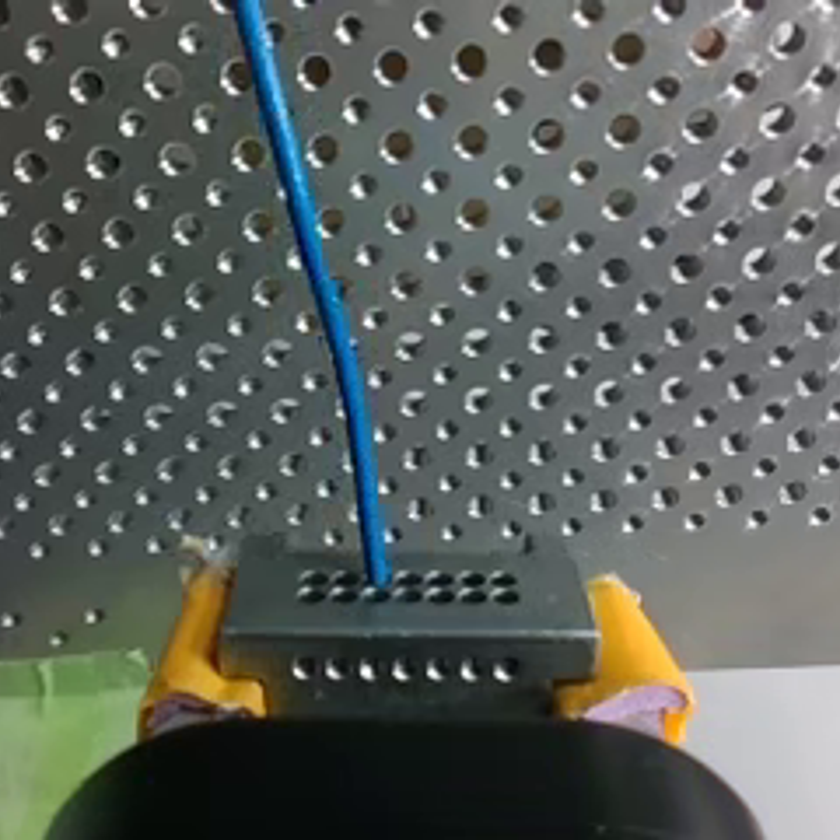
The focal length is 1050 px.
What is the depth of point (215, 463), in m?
0.34
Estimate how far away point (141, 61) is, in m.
0.27
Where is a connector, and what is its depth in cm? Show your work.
Pixel: (411, 607)
Endpoints: (226, 622), (593, 633)
Apparent size = √((593 − 226)² + (633 − 622)²) = 367 px
True size ≈ 4.4 cm
Distance from the camera = focal length × true size / apparent size = 1050 × 4.4 / 367 = 12.6 cm
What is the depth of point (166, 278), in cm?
30.6
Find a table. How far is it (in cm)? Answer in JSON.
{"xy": [785, 351], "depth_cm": 31.8}
